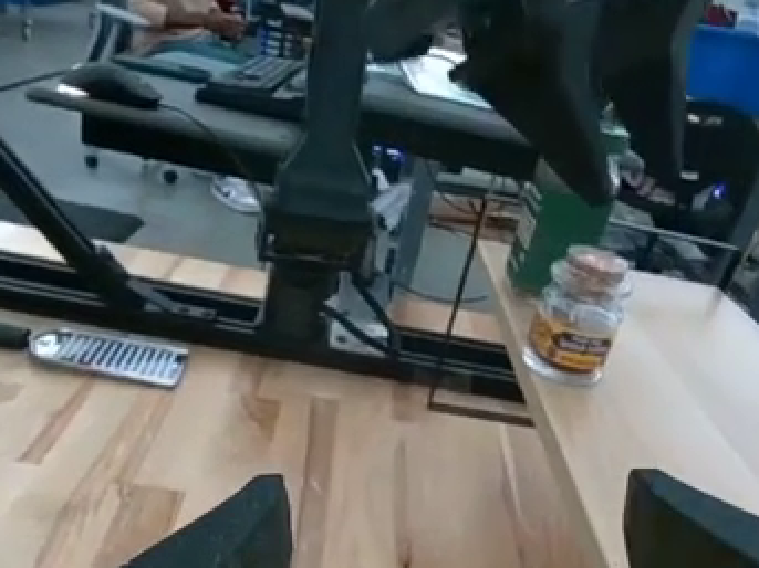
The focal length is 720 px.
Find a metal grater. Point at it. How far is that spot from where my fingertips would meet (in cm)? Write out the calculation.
Where the fingertips would meet: at (468, 504), depth ~ 10.9 cm
Metal grater: at (144, 361), depth ~ 56.4 cm
Ahead = object depth - fingertip depth = 56.4 - 10.9 = 45.5 cm
Right of the fingertips ~ -20.9 cm
Down from the fingertips ~ -3.4 cm
Distance = sqrt(ahead**2 + right**2 + down**2) = sqrt(45.5**2 + (-20.9)**2 + (-3.4)**2) = 50.2 cm
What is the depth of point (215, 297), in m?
0.651
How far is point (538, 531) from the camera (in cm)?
49.0
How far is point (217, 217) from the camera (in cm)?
316.0
